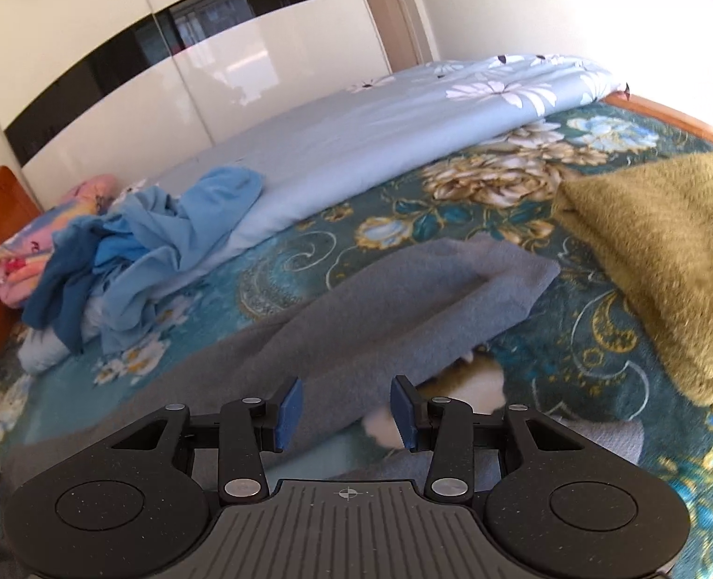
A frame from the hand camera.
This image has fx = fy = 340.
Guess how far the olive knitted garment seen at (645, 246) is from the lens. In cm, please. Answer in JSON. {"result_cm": 16.7}
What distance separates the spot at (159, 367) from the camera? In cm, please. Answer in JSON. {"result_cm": 37.2}
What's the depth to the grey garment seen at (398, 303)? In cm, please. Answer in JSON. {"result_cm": 28.7}
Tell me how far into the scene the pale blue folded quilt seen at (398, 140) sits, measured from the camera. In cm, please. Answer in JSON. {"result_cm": 52.3}
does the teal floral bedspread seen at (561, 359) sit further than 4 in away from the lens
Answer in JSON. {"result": true}
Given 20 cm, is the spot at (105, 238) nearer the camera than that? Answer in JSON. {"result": false}
